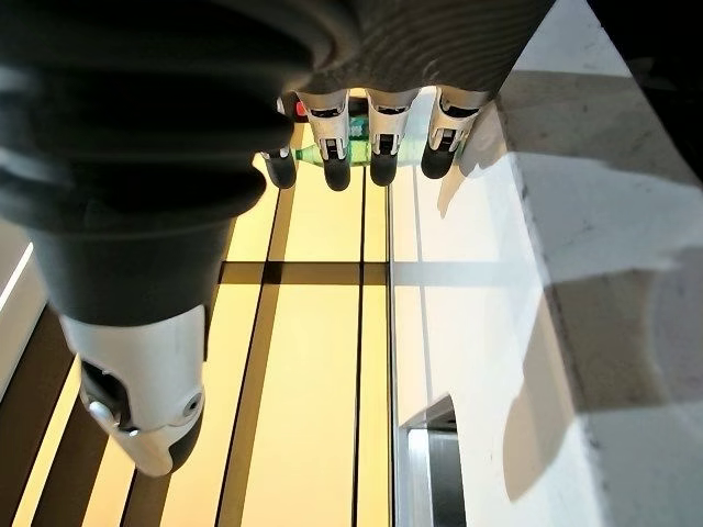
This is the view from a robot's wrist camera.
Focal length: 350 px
The distance between the camera and pixel (545, 434) comes out to 0.064 m.
The camera is separated from pixel (176, 430) by 0.082 m.
Of pixel (426, 153) and pixel (534, 343), the more remote from the camera is pixel (426, 153).
Seen from the camera, pixel (583, 139) lies at a depth of 0.079 m.
From the viewpoint of this photo, pixel (421, 48) is 0.069 m away.
The real-world distance between pixel (609, 258) and pixel (545, 434) is approximately 0.035 m.
